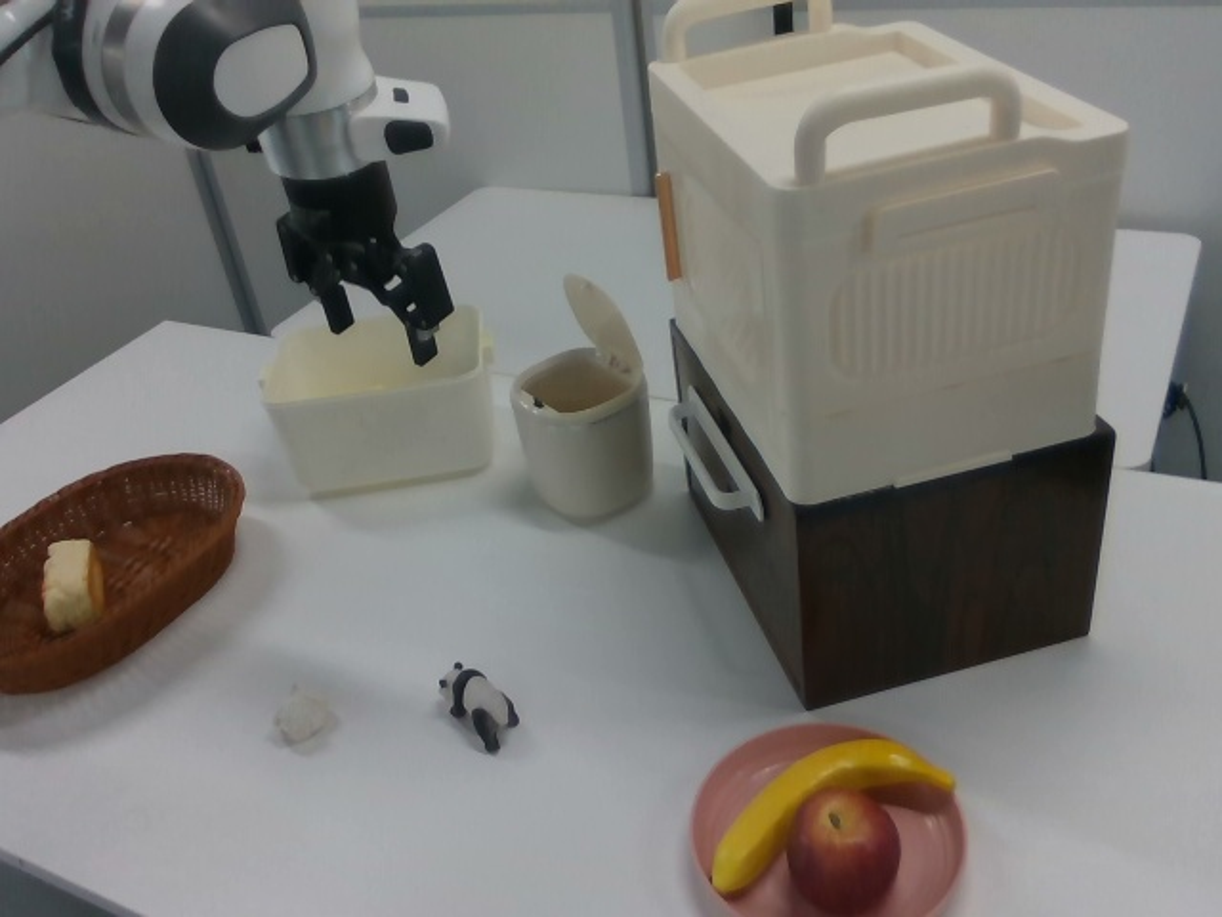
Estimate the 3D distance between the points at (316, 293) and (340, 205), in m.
0.13
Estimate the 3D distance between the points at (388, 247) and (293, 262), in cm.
10.7
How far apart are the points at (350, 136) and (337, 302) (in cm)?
18.8
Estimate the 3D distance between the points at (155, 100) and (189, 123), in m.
0.02
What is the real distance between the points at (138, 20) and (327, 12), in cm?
11.9
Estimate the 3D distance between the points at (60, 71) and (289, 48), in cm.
13.8
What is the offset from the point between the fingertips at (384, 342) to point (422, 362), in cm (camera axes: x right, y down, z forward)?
3.6, 1.8, -3.0
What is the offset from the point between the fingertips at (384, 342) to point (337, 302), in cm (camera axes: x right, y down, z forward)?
-3.9, -3.3, 0.3
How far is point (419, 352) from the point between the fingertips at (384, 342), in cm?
5.2
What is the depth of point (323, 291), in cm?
91.6
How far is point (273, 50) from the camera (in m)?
0.69
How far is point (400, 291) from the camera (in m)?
0.87
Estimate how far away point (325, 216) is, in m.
0.81
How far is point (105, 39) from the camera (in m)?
0.67
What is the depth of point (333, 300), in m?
0.93
